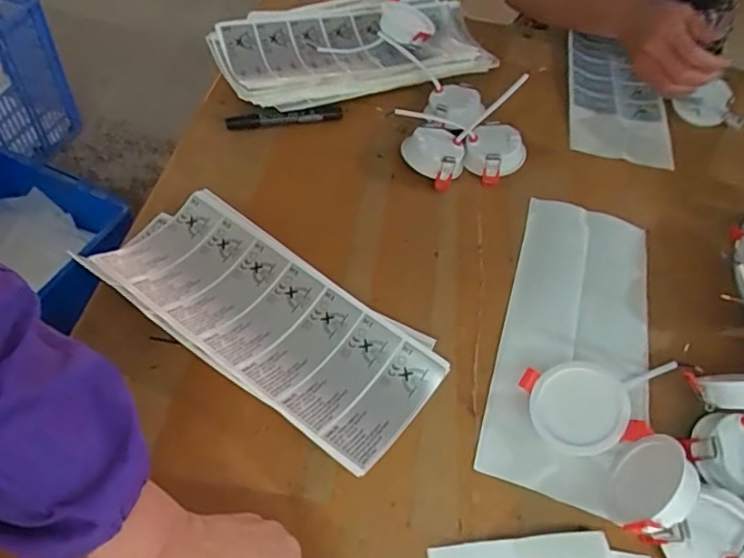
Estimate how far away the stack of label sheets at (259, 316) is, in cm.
48.5
